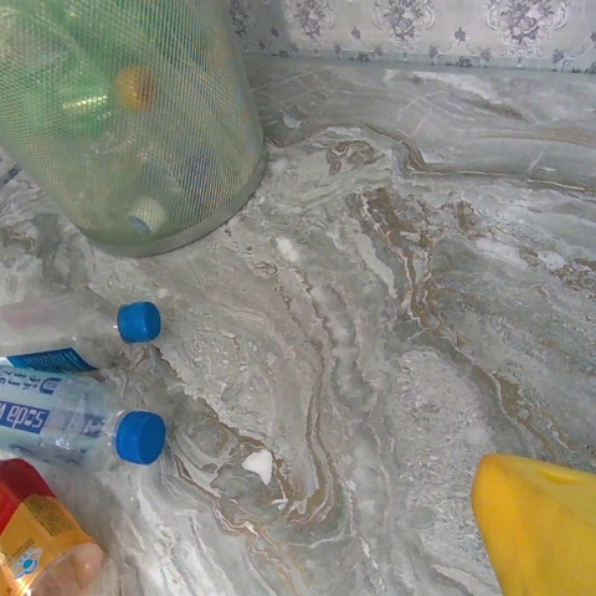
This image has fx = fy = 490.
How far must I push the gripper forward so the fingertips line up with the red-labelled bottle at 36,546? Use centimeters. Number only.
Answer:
11.0
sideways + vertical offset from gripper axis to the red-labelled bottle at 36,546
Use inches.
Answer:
left by 4.2 and down by 6.4
